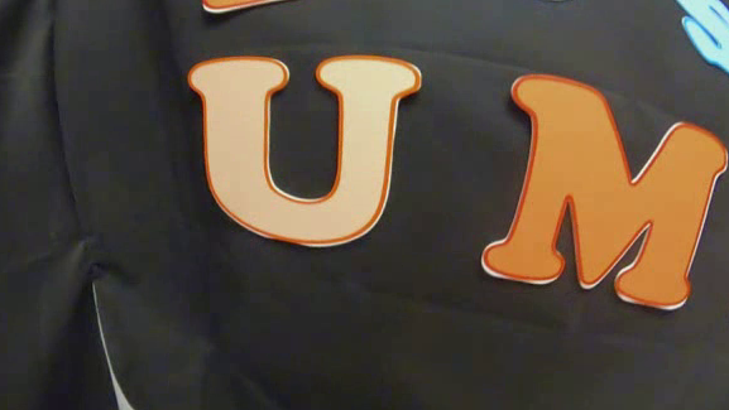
whether the point at column 49, row 121 is farther from the viewer than the point at column 167, row 400
Reply YES or NO.
NO
Give me the depth of the point at column 4, row 333. (in inches) A rough figure will do.
approximately 18 in
I'd like the distance from the camera to the point at column 484, row 353. (in inches) A rough figure will do.
approximately 22 in
i need the depth for the point at column 327, row 232
(in inches) A rough figure will do.
approximately 23 in
Tell me if the point at column 461, row 59 is beyond 30 in from the camera. Reply YES or NO.
NO
what is distance of the point at column 530, row 370 to the camera
(in inches) A rough figure will do.
approximately 21 in
